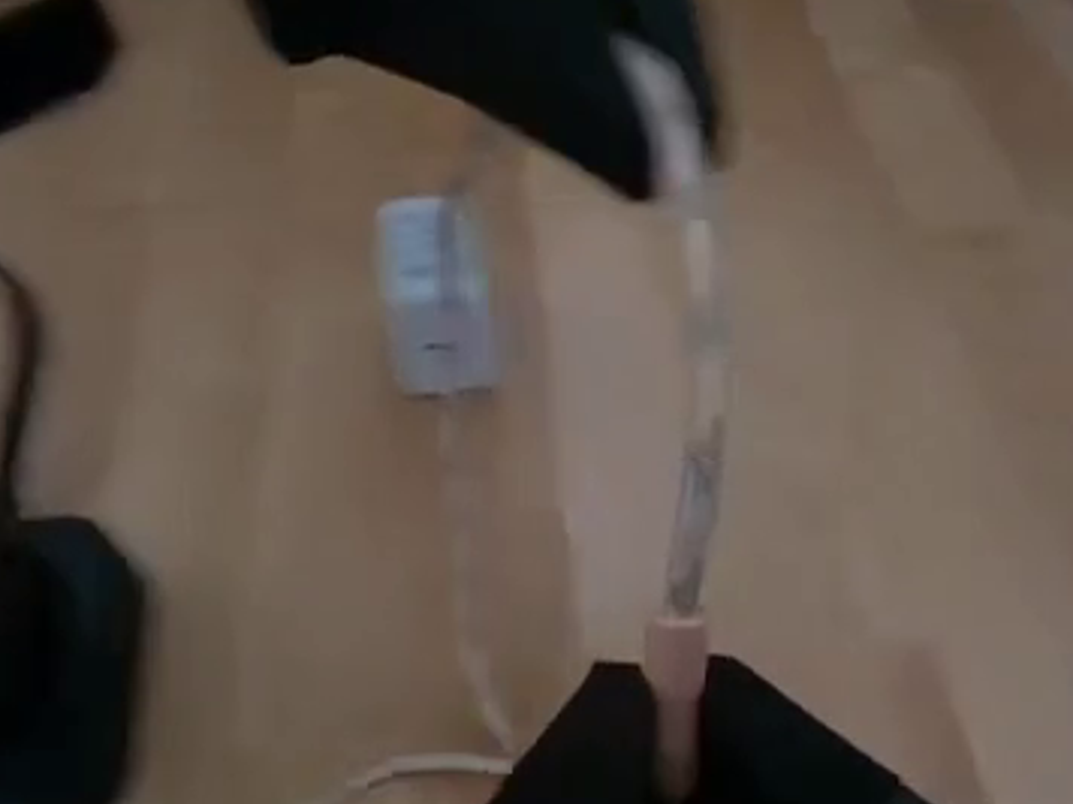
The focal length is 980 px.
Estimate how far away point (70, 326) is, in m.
0.320
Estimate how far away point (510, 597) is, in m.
0.258
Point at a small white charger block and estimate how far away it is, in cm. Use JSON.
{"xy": [444, 353], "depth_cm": 28.6}
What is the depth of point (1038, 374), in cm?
29.6
